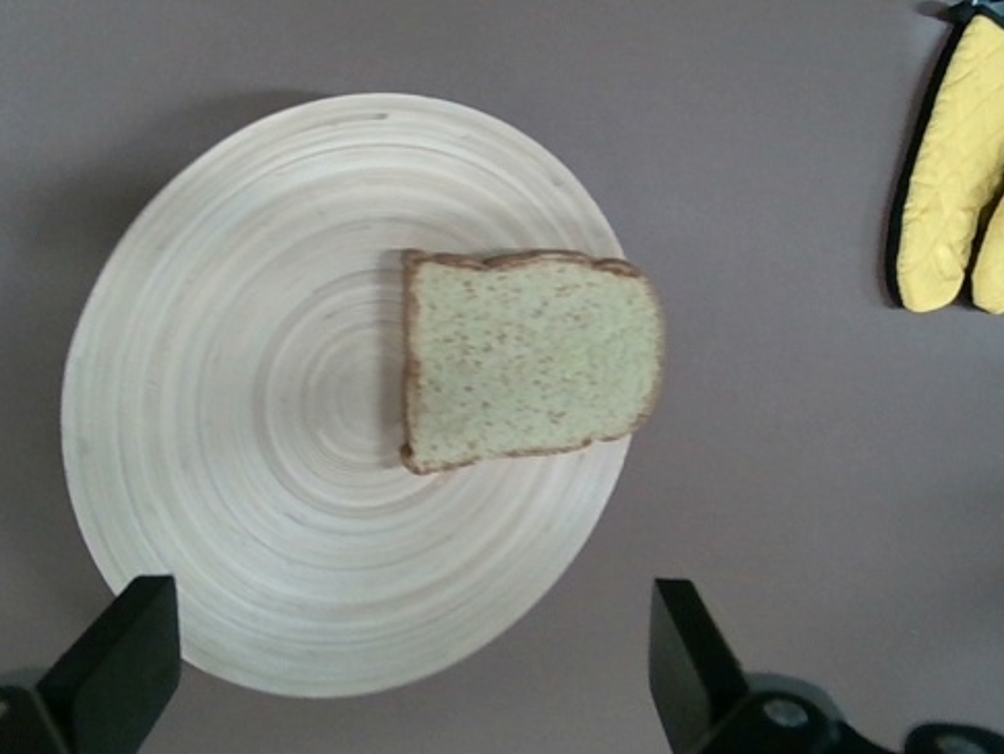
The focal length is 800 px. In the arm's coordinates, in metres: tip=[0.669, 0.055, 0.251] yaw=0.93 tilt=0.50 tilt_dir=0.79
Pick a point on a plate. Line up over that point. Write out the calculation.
Plate: pixel (236, 366)
Going straight down, the gripper lands at: (201, 392)
Error right in the picture ≈ 0.017 m
Error up in the picture ≈ 0.009 m
Picture right, in the arm's axes = (cos(yaw), sin(yaw)) = (cos(0.93), sin(0.93)) = (0.598, 0.802)
Picture up, in the arm's axes = (-sin(yaw), cos(yaw)) = (-0.802, 0.598)
Move = error right · picture right + error up · picture up = 0.017 · (0.598, 0.802) + 0.009 · (-0.802, 0.598) = (0.003, 0.019) m
Target = tip + move = (0.669, 0.055) + (0.003, 0.019) = (0.672, 0.074) m
Length of the move = √(0.003² + 0.019²) = 0.019 m
Already lined up (within 0.02 m)? 0.019 < 0.02, so yes
